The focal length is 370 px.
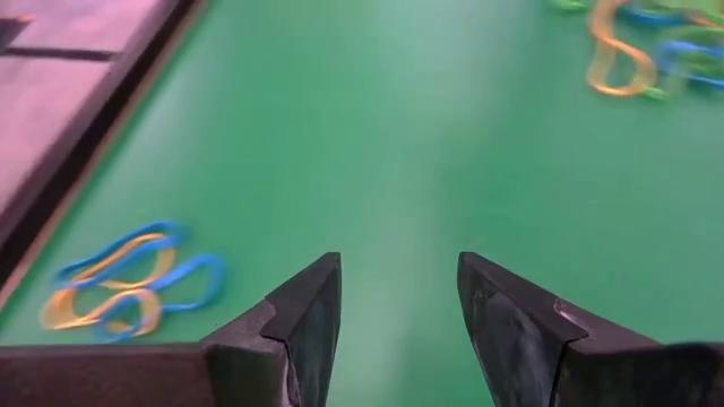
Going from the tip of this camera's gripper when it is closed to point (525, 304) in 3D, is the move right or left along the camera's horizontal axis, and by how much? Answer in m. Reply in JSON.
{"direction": "right", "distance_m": 0.021}

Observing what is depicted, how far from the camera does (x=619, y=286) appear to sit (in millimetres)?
182

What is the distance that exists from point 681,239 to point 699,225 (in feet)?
0.042

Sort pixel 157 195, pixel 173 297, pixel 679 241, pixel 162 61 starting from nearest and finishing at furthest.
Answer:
pixel 679 241
pixel 173 297
pixel 157 195
pixel 162 61

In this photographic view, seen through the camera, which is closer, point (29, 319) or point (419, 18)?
point (29, 319)

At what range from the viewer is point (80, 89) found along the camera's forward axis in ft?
5.705

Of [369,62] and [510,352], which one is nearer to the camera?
[510,352]

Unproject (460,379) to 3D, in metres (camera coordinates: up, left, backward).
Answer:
(-0.083, -0.046, -0.175)

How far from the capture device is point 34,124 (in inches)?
65.40

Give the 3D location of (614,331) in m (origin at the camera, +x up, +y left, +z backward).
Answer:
(-0.021, -0.042, -0.061)

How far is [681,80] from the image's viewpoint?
22.9 cm

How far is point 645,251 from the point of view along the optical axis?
0.187 m

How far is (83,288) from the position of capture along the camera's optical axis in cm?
23.1

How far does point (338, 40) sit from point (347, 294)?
0.683 ft

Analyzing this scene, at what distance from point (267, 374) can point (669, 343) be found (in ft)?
0.658

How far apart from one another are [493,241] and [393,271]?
5.8 centimetres

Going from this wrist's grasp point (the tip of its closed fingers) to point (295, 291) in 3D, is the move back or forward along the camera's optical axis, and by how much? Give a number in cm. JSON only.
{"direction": "back", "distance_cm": 3.1}

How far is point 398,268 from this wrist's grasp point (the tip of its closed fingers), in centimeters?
9.6

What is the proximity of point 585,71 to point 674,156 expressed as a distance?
7.8cm

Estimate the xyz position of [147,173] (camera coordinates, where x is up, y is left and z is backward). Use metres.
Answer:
(0.025, 0.160, -0.266)

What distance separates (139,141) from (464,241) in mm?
254

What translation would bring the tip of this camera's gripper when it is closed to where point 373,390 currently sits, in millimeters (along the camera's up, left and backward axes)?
(-71, 6, -69)

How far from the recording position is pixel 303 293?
0.078 meters

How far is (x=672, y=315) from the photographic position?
0.172 m

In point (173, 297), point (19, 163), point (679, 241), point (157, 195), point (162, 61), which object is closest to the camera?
point (679, 241)

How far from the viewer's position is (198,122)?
282 mm

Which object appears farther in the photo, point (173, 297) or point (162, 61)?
point (162, 61)
